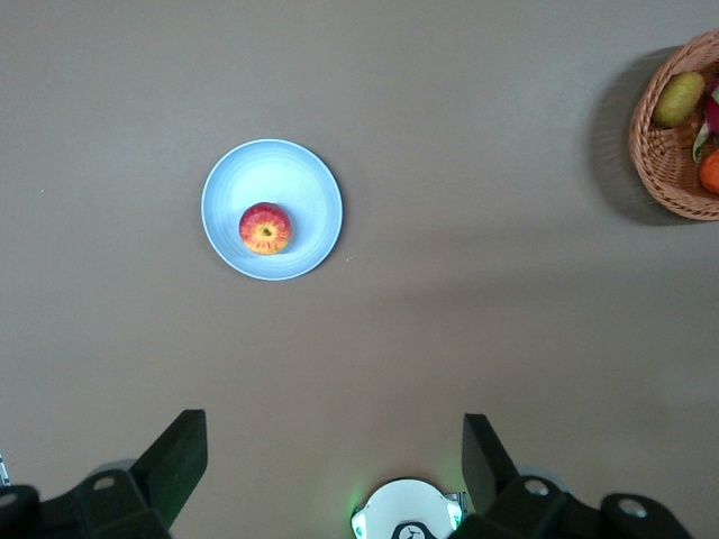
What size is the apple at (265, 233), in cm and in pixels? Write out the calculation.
Physical size ≈ 6.9 cm
Edges: (265, 202), (265, 254)
Size in the image = 254 − 202 = 52 px
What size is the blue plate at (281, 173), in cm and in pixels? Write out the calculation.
Physical size ≈ 19.9 cm
Edges: (271, 139), (271, 280)
Size in the image = 280 − 139 = 141 px
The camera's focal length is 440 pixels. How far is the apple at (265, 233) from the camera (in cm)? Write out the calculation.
Depth = focal length × physical size / size in the image = 440 × 6.9 / 52 = 58.4 cm
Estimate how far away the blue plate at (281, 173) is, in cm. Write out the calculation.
Depth = focal length × physical size / size in the image = 440 × 19.9 / 141 = 62.1 cm
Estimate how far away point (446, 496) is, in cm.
74.5
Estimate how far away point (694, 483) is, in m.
0.760
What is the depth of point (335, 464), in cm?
73.3
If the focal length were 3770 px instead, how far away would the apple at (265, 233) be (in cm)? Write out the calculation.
Depth = focal length × physical size / size in the image = 3770 × 6.9 / 52 = 500.2 cm
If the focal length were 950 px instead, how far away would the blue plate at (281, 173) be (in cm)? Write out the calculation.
Depth = focal length × physical size / size in the image = 950 × 19.9 / 141 = 134.1 cm
